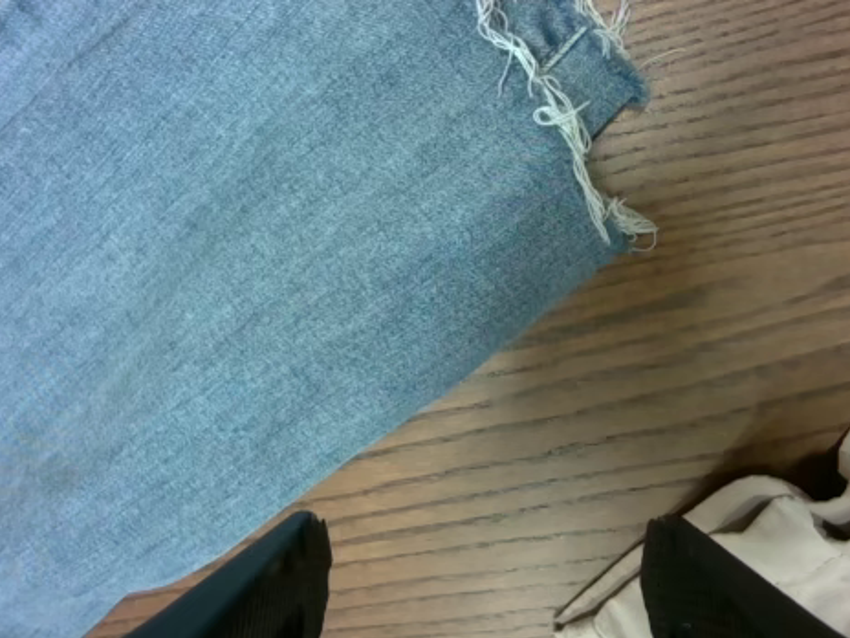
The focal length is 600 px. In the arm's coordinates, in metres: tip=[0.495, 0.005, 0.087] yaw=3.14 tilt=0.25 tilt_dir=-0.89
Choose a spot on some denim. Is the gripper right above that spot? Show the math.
Denim: pixel (246, 222)
Spot straight below the gripper: (533, 372)
Offset right in the picture: about -0.093 m
Offset up in the picture: about 0.044 m
Picture right, in the arm's axes = (cos(yaw), sin(yaw)) = (cos(3.14), sin(3.14)) = (-1.000, 0.002)
Picture up, in the arm's axes = (-sin(yaw), cos(yaw)) = (-0.002, -1.000)
Move = offset right * picture right + offset up * picture up = -0.093 * (-1.000, 0.002) + 0.044 * (-0.002, -1.000) = (0.093, -0.044) m
New position = tip + move = (0.495, 0.005) + (0.093, -0.044) = (0.588, -0.039) m
Length of the move = sqrt(0.093^2 + (-0.044)^2) = 0.103 m
Lined up (within 0.02 m)? 0.103 >= 0.02, so no
